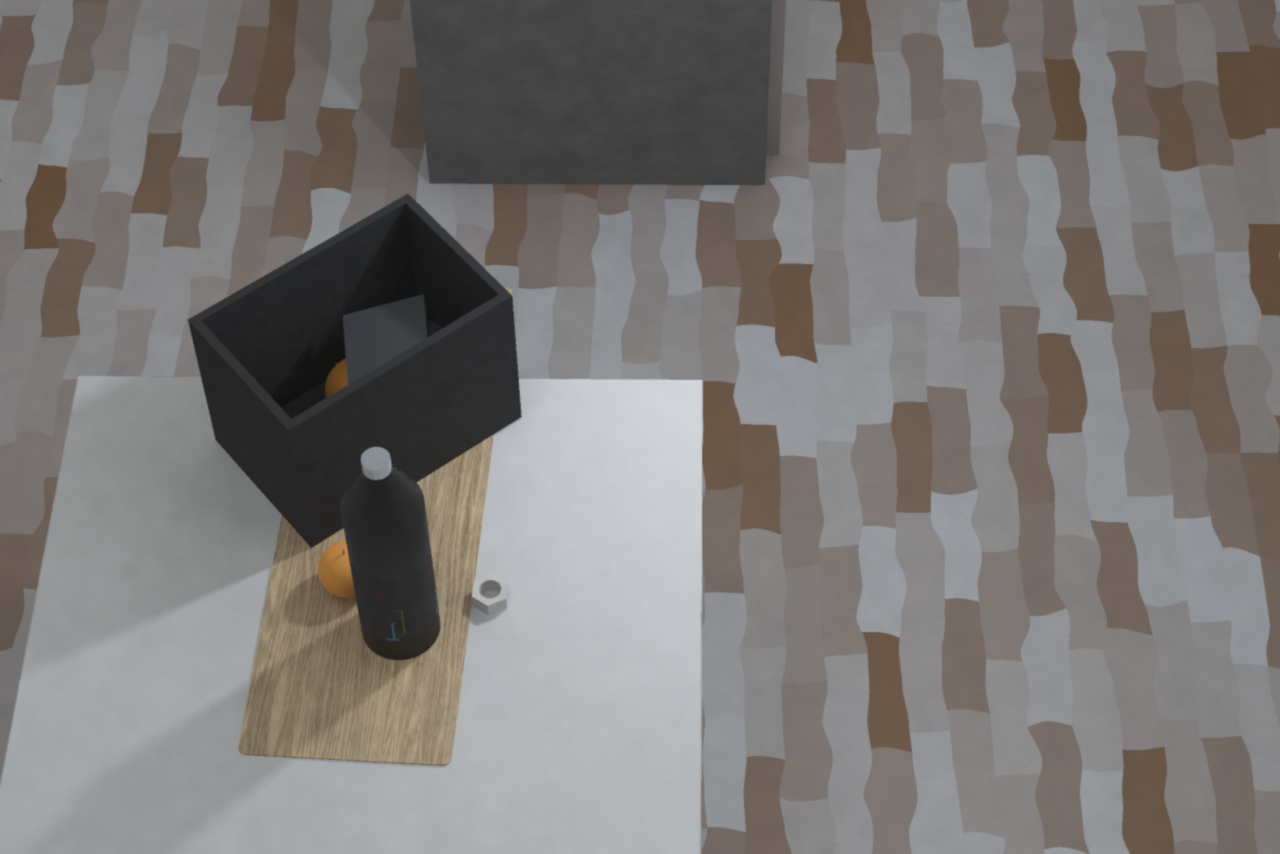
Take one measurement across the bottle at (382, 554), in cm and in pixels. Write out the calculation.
Physical span ≈ 8.6 cm
Edges: (349, 560), (430, 546)
Span in the image = √((430 - 349)² + (560 - 546)²) = 82 px
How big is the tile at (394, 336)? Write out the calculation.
Physical span ≈ 10.0 cm
Edges: (345, 349), (428, 328)
Span in the image = √((428 - 345)² + (349 - 328)²) = 86 px
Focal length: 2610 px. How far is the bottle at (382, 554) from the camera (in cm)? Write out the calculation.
Depth = focal length · physical span / span in the image = 2610 · 8.6 / 82 = 273.7 cm
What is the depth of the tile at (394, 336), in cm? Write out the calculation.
Depth = focal length · physical span / span in the image = 2610 · 10.0 / 86 = 303.5 cm
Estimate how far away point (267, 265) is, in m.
4.198
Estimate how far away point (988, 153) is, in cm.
433.1
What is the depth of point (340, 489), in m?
2.931
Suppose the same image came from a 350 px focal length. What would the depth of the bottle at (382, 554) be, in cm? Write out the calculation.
Depth = focal length · physical span / span in the image = 350 · 8.6 / 82 = 36.7 cm
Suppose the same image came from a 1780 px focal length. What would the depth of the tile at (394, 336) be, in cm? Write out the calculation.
Depth = focal length · physical span / span in the image = 1780 · 10.0 / 86 = 207.0 cm
